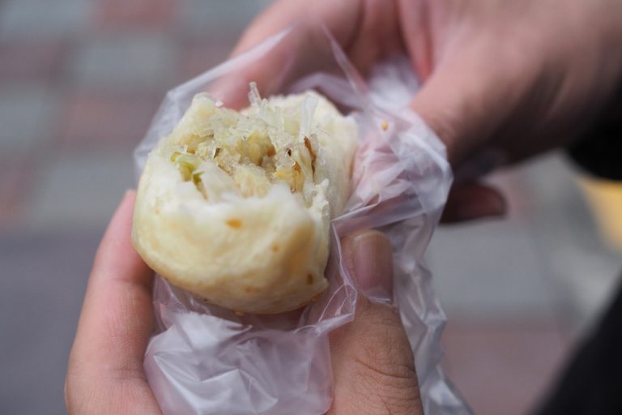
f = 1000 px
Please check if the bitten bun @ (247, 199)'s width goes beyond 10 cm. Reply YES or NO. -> NO
